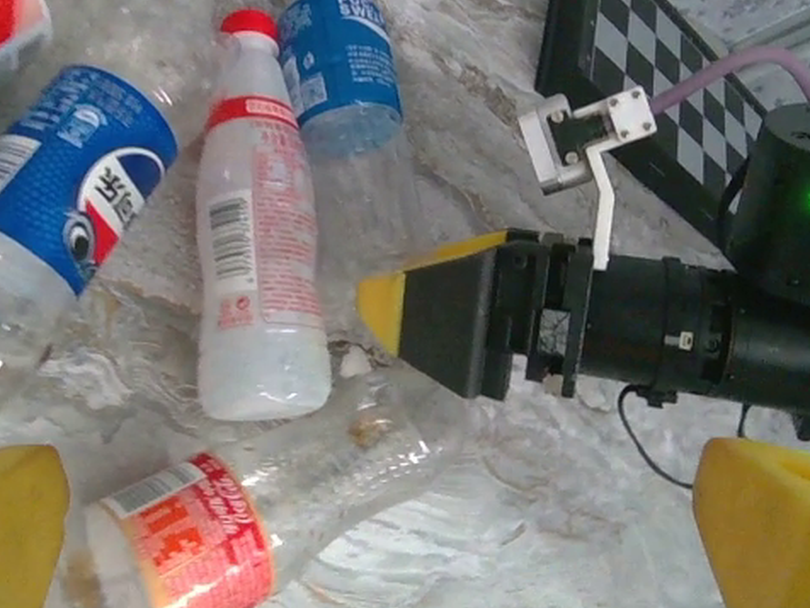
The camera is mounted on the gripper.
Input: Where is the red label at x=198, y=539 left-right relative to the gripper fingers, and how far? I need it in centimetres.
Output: Left by 6.0 centimetres
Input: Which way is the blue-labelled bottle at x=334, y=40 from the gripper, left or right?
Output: Left
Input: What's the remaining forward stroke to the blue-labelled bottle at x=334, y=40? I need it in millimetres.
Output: 271 millimetres
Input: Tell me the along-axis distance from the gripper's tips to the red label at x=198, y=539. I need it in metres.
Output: 0.090 metres
